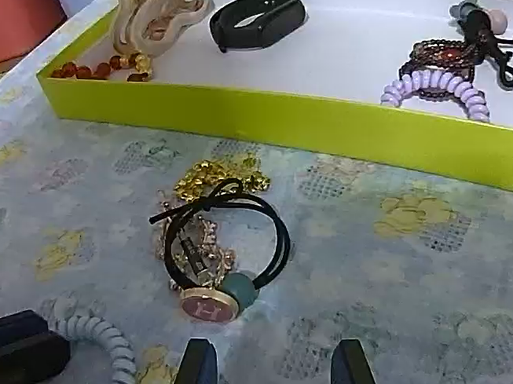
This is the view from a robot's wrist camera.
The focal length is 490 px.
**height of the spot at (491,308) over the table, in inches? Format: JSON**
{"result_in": 0.0}

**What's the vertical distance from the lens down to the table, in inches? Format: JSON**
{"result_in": 5.8}

